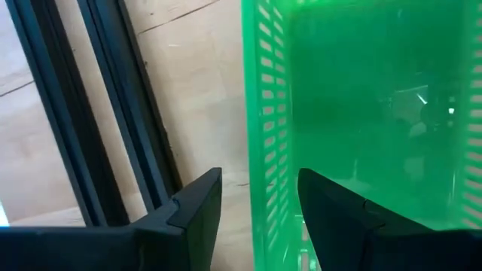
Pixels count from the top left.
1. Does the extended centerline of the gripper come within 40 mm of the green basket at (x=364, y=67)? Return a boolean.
False
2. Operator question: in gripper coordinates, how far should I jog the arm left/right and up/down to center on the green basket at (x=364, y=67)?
Right 59 mm, then up 46 mm.
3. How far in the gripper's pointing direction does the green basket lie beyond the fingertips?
Approx. 47 mm.
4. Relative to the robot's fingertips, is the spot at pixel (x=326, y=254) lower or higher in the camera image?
Lower.
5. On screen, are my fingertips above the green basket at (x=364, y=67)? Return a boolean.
False.
